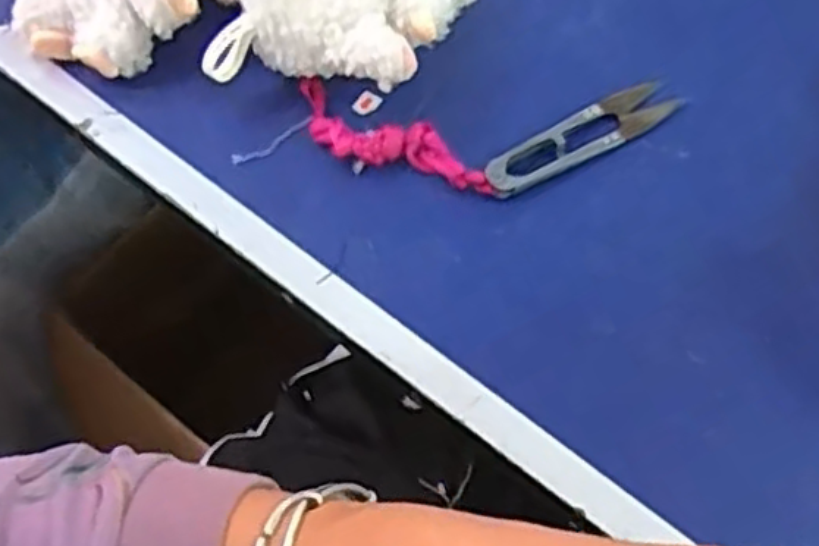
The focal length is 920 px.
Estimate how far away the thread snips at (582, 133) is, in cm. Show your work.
Opposite edges: (490, 193), (673, 97)
True size ≈ 9.8 cm
Size in the image = √((673 − 490)² + (193 − 97)²) = 207 px
Distance = focal length × true size / size in the image = 920 × 9.8 / 207 = 43.6 cm
